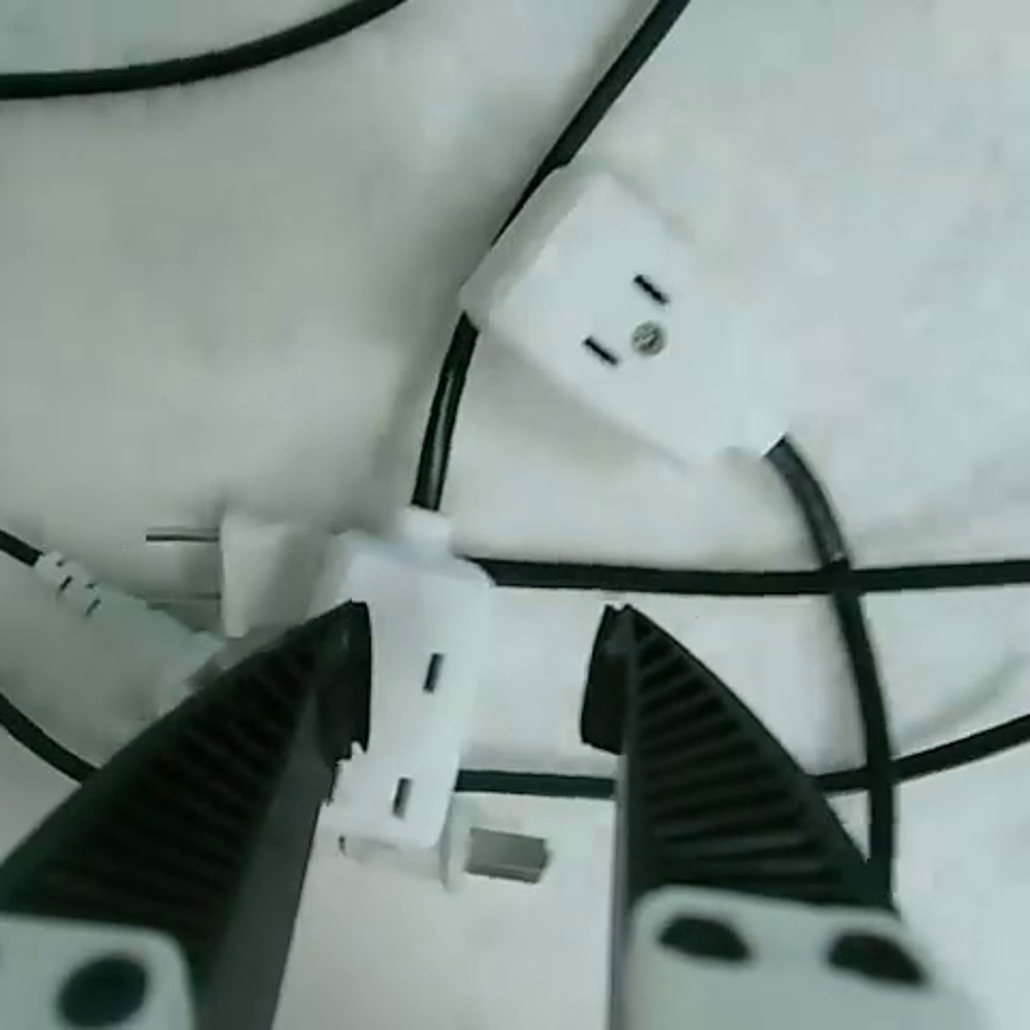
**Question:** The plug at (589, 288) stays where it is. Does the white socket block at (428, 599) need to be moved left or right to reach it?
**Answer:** Right

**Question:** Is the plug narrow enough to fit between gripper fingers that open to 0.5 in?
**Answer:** No

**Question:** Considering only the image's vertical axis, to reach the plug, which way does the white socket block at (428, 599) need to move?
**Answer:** Up

